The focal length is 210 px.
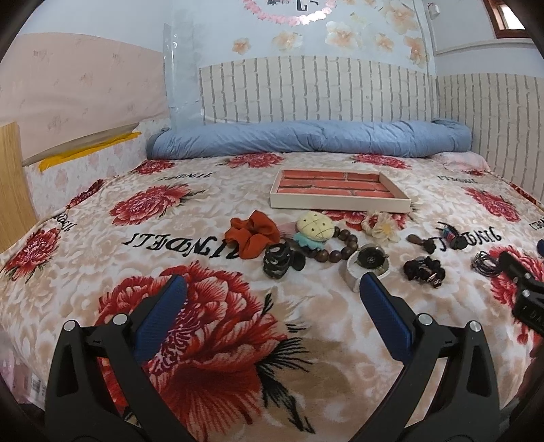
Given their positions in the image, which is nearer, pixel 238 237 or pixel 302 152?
pixel 238 237

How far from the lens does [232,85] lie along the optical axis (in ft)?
4.096

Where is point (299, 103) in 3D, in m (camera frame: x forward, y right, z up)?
(1.284, 0.188, 0.777)

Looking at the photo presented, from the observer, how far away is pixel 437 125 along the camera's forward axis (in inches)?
34.80

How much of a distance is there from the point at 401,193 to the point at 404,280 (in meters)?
0.304

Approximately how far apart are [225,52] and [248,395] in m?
1.676

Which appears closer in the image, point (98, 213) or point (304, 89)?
point (98, 213)

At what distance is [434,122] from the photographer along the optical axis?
3.326 feet

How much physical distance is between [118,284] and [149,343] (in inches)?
10.51

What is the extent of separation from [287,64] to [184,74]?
75.4cm

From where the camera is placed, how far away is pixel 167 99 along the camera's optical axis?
1.206m

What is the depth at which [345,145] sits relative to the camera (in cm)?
97.3

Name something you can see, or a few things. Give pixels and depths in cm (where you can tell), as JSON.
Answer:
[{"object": "dark wooden bead bracelet", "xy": [340, 244]}, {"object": "rust-orange fabric scrunchie", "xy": [253, 234], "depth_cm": 34.1}, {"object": "pale yellow round plush charm", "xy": [314, 228], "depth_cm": 31.9}]

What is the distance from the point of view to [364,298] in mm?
105

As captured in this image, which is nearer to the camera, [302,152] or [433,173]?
[433,173]

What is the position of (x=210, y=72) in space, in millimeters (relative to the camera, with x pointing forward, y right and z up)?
(1203, -439, 1032)

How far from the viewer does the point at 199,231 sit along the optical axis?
1.295ft

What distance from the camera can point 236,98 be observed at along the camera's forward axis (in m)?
1.295
